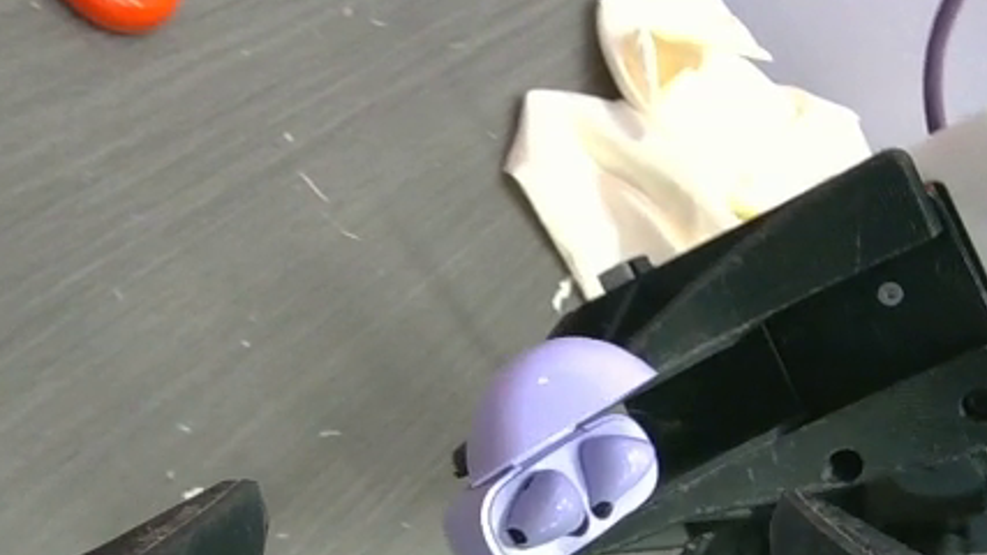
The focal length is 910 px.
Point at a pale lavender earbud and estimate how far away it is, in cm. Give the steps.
Location: (544, 512)
Edges: (504, 519), (579, 496)
Apparent size = sqrt((579 - 504)**2 + (519 - 496)**2) = 78 px
True size ~ 1.5 cm
Depth = focal length * true size / apparent size = 910 * 1.5 / 78 = 17.5 cm
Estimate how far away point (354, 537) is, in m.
0.376
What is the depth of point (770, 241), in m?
0.206
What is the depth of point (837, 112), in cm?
59.4
